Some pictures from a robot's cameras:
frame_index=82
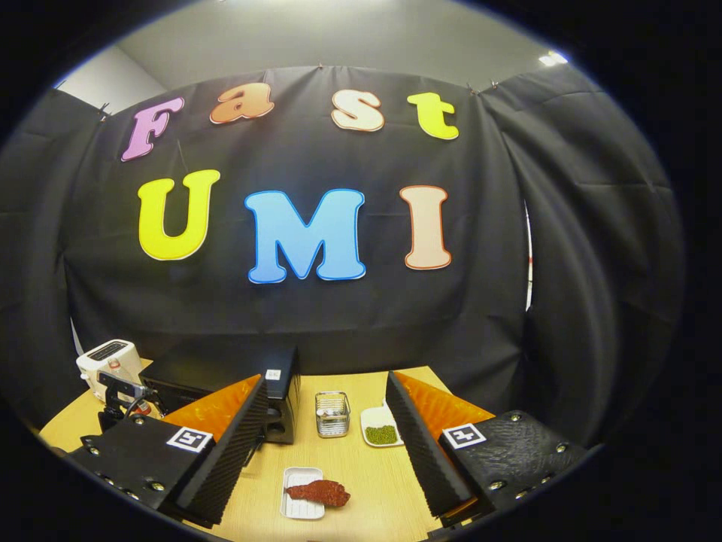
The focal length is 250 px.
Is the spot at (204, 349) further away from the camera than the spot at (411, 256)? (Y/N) N
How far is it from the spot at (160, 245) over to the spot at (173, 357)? roughly 395 mm
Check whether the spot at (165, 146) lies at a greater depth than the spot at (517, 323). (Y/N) N
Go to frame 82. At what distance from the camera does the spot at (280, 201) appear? roughly 631 mm
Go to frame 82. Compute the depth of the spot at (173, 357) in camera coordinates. roughly 392 mm
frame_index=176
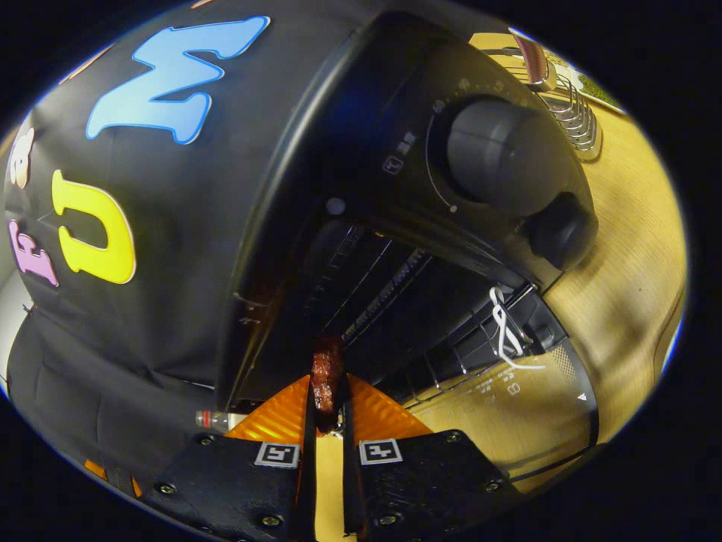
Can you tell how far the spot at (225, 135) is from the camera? roughly 266 mm
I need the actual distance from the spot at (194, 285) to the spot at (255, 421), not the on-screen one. roughly 452 mm
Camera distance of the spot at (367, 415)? roughly 91 mm
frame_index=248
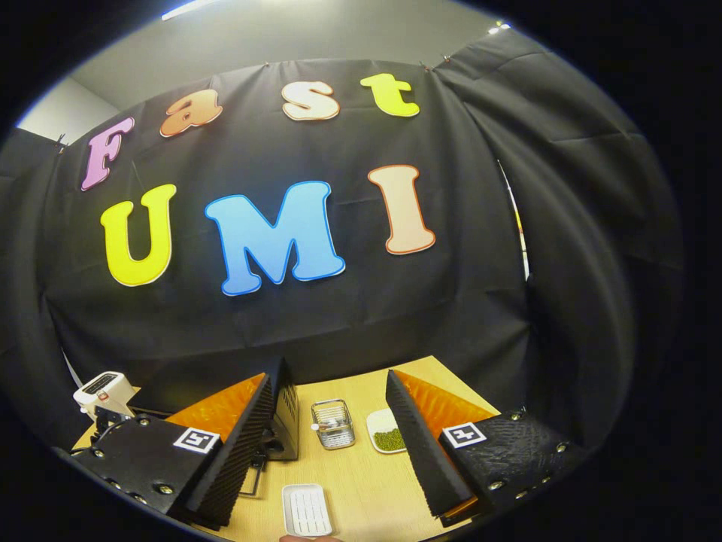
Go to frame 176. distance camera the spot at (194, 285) roughly 414 mm
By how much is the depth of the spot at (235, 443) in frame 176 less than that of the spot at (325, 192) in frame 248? 574 mm
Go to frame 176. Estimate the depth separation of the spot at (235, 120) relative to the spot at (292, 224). roughly 202 mm
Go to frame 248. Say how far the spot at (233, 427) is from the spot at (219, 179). roughly 676 mm
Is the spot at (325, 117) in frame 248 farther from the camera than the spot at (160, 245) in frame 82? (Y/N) Y
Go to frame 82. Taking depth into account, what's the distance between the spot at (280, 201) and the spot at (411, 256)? roughly 431 mm
